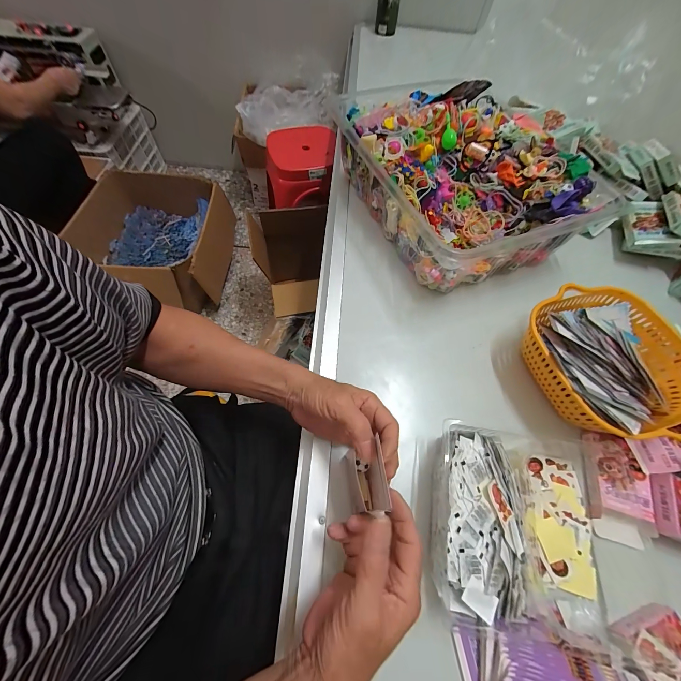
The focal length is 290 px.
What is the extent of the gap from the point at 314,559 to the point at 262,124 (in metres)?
1.320

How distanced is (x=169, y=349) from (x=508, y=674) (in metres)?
0.460

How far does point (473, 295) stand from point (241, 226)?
129.8 centimetres

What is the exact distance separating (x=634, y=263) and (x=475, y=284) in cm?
36.0

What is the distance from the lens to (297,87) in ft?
3.656

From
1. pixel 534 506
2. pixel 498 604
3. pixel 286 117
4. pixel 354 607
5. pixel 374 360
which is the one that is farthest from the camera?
pixel 286 117

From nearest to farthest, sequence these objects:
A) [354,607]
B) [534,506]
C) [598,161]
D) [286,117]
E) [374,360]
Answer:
[354,607]
[534,506]
[374,360]
[598,161]
[286,117]

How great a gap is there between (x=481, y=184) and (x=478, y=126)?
0.370ft

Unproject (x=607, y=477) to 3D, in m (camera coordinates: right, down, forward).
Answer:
(0.325, 0.166, 0.355)

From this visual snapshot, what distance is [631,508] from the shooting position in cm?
34.1

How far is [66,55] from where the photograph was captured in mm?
1104

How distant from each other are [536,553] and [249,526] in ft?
1.117

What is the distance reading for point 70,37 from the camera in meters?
1.121

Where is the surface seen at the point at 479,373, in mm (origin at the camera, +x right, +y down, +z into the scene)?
(209, 49, 438)

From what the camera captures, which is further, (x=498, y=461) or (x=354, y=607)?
(x=498, y=461)

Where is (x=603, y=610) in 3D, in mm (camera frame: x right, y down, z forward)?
(279, 287, 310)

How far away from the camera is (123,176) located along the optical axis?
3.920ft

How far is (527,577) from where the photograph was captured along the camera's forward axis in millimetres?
296

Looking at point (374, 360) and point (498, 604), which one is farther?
point (374, 360)

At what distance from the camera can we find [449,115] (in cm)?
48.9

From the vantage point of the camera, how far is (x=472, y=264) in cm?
46.6

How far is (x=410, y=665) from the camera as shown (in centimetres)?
37.3

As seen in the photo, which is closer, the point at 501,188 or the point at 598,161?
the point at 501,188
